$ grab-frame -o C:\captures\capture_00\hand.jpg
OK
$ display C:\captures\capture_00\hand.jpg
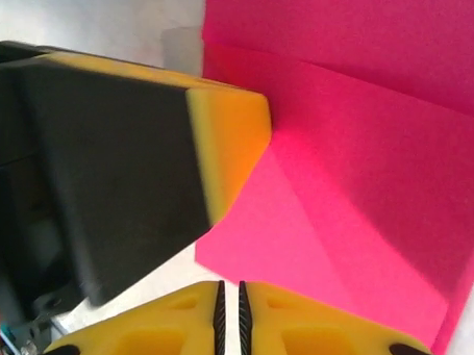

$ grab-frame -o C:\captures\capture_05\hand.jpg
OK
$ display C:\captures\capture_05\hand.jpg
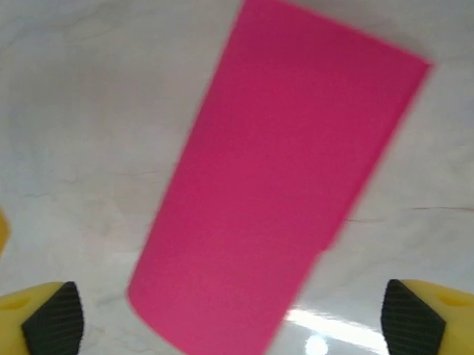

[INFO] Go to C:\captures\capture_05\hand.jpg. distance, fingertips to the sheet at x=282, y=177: 5 inches
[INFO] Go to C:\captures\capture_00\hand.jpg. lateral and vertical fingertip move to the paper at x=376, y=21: 1 inch to the right, 2 inches up
